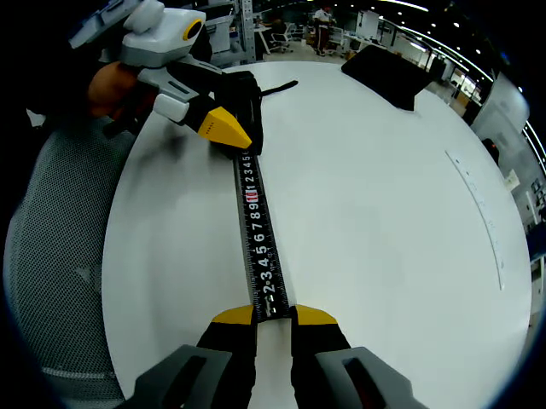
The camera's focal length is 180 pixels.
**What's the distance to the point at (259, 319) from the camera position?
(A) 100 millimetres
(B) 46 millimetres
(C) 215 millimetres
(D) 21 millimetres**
A

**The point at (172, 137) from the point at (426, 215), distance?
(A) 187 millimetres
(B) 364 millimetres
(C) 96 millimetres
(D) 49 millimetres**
B

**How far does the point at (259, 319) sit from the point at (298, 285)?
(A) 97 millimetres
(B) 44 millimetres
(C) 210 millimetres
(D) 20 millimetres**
B

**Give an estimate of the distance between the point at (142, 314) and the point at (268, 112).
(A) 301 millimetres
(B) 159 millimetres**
A

